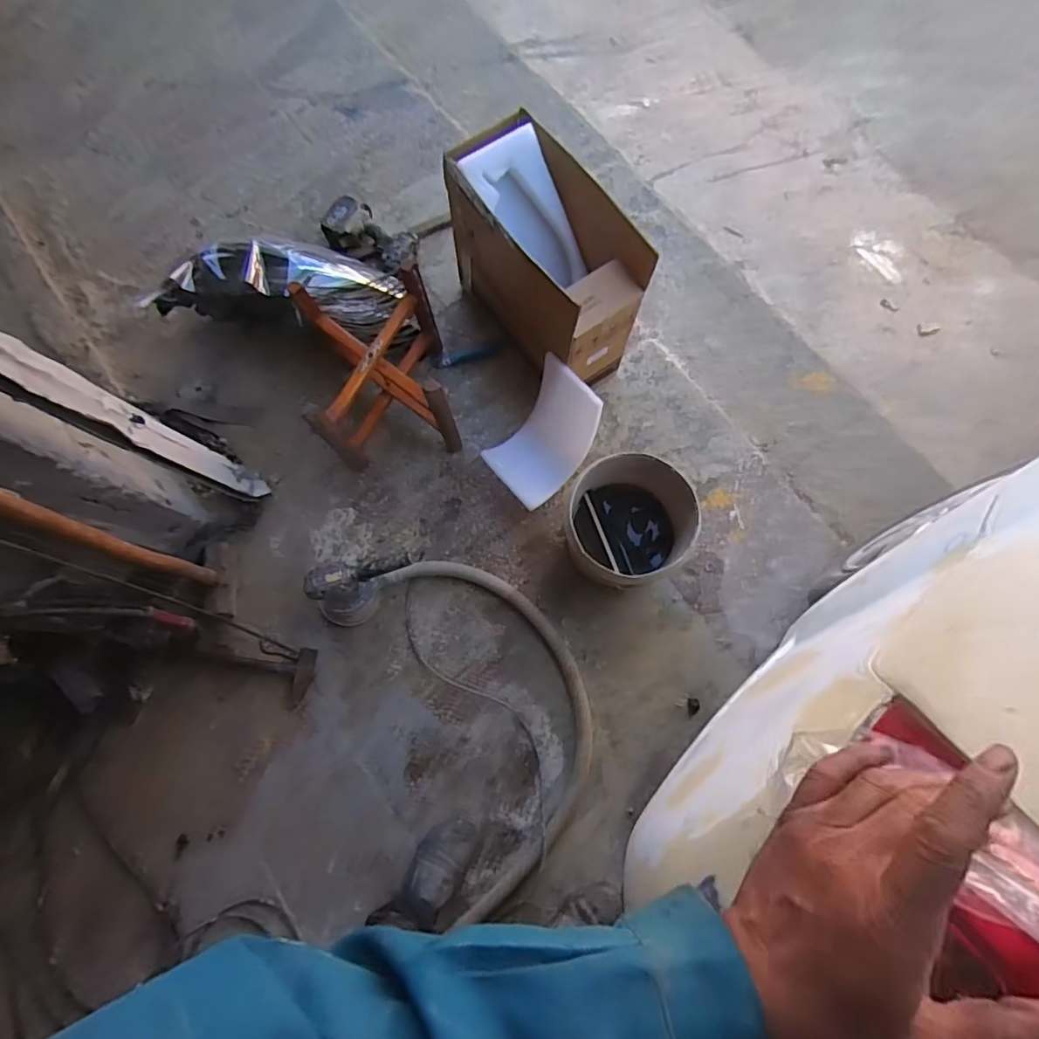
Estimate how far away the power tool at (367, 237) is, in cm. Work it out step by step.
Edge pixels: (328, 207), (413, 261)
Actual size across the line of sight ≈ 27.0 cm
Size in pixels = sqrt((413 - 328)^2 + (261 - 207)^2) = 101 px
Focal length ≈ 560 px
Depth = focal length * actual size / size in pixels = 560 * 27.0 / 101 = 149.7 cm
